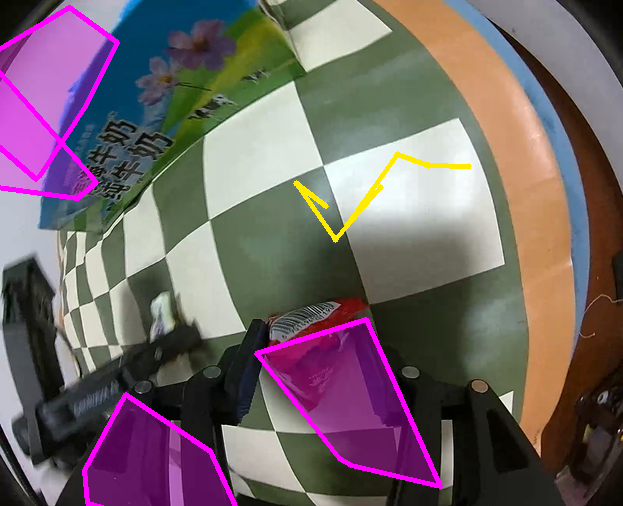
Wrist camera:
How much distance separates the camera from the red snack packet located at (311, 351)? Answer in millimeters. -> 94 millimetres
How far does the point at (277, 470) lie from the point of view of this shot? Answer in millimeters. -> 132 millimetres
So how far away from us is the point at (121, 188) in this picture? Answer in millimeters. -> 179 millimetres
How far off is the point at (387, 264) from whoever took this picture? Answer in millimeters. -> 106 millimetres
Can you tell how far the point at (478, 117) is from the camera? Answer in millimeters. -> 86 millimetres
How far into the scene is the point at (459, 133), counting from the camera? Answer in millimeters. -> 91 millimetres
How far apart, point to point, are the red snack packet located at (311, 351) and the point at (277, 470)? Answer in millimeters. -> 142 millimetres
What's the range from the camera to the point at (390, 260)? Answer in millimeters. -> 106 millimetres
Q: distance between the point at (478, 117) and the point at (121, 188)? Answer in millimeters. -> 289 millimetres
